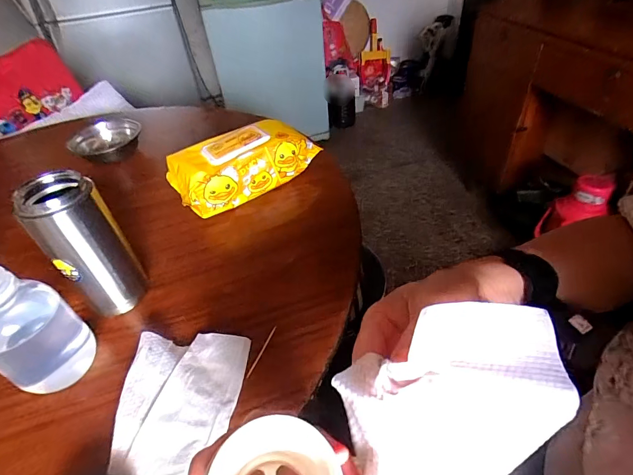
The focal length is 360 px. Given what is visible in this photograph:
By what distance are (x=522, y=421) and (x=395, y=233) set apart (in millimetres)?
1360

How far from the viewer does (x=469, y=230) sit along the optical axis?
4.885ft

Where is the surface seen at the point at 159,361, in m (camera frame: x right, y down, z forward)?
(-0.148, 0.116, 0.357)

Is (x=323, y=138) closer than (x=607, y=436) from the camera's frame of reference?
No

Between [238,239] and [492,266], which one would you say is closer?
[492,266]

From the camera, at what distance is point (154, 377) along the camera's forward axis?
348 millimetres

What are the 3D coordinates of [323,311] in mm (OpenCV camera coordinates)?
(8, 80, 398)

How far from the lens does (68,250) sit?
13.95 inches

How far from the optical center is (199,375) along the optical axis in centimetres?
35.6

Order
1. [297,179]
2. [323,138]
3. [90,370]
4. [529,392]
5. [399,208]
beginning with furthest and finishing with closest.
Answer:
[323,138]
[399,208]
[297,179]
[90,370]
[529,392]

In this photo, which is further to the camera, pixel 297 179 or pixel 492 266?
pixel 297 179

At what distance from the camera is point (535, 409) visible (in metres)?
0.20

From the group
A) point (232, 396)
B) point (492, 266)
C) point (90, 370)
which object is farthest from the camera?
point (90, 370)

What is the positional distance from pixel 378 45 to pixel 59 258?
239.9 centimetres

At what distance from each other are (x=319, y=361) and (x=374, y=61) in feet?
7.76

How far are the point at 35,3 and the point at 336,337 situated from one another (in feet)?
5.55

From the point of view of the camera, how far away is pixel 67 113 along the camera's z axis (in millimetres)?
1001

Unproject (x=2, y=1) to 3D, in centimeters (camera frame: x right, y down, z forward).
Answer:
(-114.2, -86.0, 132.6)

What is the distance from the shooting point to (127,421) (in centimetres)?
32.6

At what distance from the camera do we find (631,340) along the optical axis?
316 millimetres

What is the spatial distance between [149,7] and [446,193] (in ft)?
5.38

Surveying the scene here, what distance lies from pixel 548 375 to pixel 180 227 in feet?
1.49

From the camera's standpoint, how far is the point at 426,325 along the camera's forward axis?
206mm
